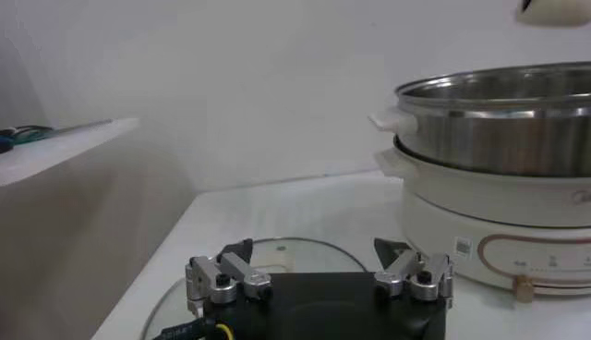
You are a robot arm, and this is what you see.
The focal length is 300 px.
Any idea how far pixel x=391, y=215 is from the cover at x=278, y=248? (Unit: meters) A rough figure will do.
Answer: Around 0.21 m.
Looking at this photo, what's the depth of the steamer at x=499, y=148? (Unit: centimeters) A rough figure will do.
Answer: Around 29 cm.
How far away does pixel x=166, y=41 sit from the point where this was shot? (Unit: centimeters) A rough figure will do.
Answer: Around 64 cm.
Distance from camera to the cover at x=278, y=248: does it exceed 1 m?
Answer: No.
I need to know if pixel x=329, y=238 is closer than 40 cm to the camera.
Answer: No.
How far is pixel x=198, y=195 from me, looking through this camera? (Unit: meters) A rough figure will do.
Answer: Around 0.76 m.
